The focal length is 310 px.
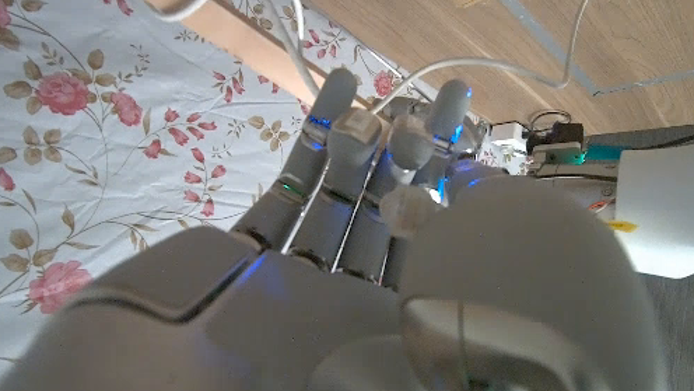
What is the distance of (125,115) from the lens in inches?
18.14

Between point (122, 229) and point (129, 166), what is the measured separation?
3.25 inches

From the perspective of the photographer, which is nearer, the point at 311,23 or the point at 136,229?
the point at 136,229

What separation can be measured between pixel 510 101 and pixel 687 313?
4.835ft

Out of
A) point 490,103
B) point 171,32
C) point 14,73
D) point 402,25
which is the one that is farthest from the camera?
point 490,103

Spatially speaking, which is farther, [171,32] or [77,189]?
[171,32]

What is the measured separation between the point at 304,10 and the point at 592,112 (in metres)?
0.651

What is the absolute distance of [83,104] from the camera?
0.439 metres

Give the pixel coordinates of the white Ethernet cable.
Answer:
[489,63]

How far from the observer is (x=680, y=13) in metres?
0.385

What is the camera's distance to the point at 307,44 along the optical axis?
1.912ft

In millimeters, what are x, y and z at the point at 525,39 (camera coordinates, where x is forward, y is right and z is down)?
(507, 299, -239)

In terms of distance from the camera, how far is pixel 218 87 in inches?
20.28

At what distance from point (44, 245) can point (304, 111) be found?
1.316 feet

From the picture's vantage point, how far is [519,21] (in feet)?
1.547

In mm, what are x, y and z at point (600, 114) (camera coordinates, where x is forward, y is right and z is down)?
(666, 572, -168)

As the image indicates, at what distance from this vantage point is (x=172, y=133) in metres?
0.488

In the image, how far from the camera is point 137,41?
46.7cm
